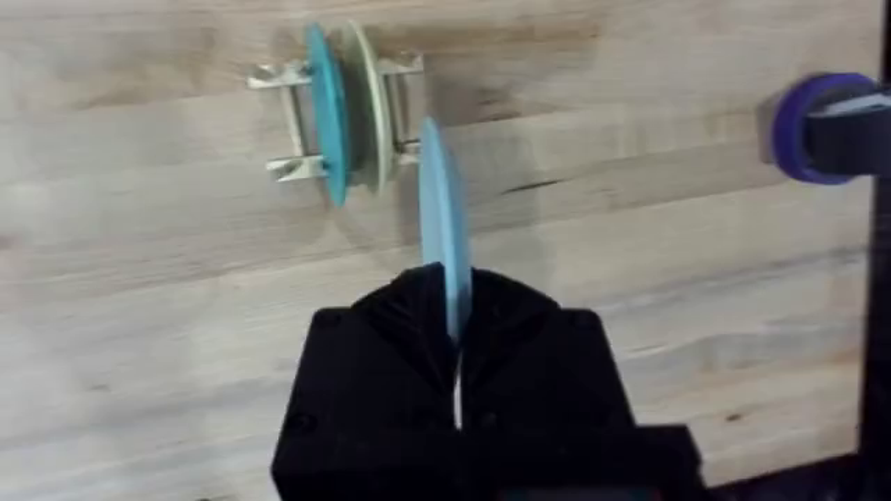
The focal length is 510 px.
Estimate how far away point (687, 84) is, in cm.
43.6
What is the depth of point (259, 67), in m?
0.36
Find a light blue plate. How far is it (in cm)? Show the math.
Position in the image: (329, 95)
Endpoints: (321, 31), (340, 204)
Span in pixels = √((340 − 321)² + (204 − 31)²) = 174 px
True span ≈ 10.2 cm
Distance = focal length × true span ÷ span in pixels = 510 × 10.2 ÷ 174 = 29.9 cm
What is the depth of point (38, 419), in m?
0.40
